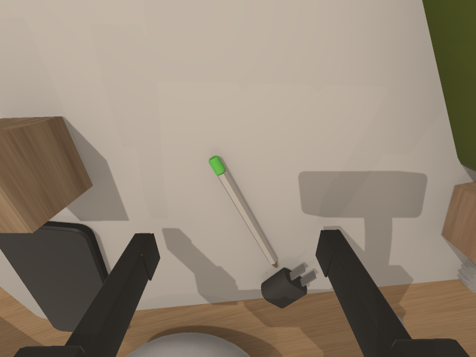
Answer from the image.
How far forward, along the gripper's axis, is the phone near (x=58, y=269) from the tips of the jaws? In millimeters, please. approximately 17 mm
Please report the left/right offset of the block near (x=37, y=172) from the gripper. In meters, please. 0.101 m left
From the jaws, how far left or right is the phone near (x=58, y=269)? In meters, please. 0.152 m left
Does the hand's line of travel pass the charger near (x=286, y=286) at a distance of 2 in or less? no
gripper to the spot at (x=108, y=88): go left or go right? left
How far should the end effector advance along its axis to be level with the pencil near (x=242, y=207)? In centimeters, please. approximately 1.1 cm
